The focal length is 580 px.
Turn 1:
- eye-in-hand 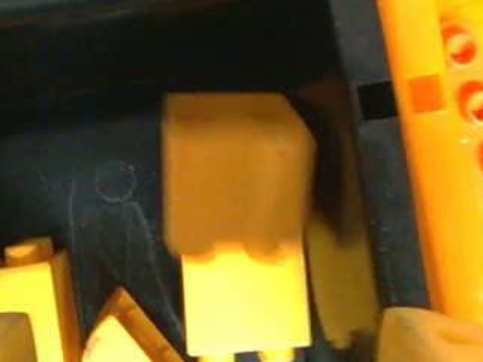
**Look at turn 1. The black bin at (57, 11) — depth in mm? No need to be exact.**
104

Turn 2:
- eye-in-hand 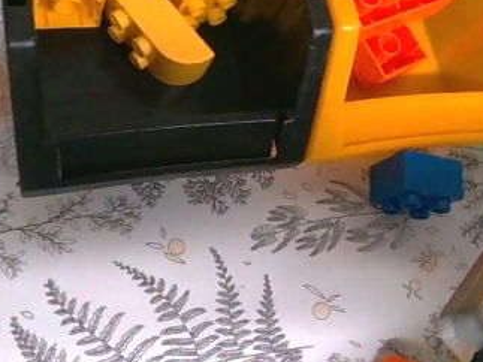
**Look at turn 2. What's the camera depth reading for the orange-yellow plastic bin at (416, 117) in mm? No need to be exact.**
270

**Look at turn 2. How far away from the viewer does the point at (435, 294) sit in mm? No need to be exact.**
299

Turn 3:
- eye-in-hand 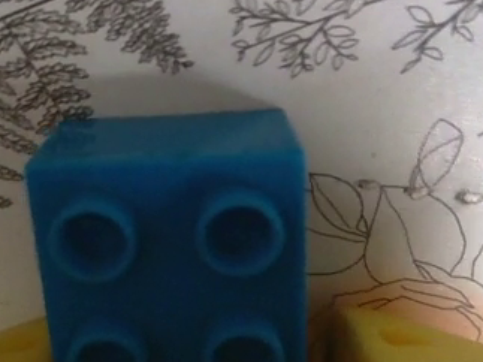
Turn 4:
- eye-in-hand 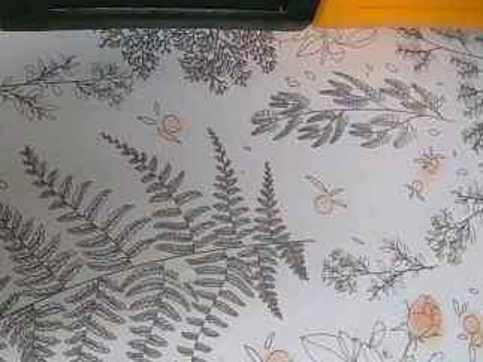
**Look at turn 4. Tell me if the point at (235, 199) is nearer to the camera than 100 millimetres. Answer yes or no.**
No

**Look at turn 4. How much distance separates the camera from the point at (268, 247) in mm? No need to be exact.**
236

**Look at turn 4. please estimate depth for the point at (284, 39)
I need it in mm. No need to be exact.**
260

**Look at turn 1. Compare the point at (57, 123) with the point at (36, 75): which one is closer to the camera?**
point at (36, 75)

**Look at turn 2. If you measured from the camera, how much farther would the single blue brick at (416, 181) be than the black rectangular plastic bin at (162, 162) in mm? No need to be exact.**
41

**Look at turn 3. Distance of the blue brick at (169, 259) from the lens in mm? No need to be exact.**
70

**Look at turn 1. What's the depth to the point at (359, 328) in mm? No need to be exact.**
128

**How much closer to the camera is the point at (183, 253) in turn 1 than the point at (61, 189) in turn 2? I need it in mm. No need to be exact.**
72

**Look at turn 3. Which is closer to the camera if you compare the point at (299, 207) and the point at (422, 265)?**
point at (299, 207)

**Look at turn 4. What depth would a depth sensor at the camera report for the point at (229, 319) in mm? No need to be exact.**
223

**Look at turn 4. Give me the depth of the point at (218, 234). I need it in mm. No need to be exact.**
228

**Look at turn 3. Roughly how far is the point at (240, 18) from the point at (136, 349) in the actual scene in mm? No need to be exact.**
45

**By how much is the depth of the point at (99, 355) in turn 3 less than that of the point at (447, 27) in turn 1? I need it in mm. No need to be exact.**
83

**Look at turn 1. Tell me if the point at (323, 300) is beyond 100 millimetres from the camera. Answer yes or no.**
Yes

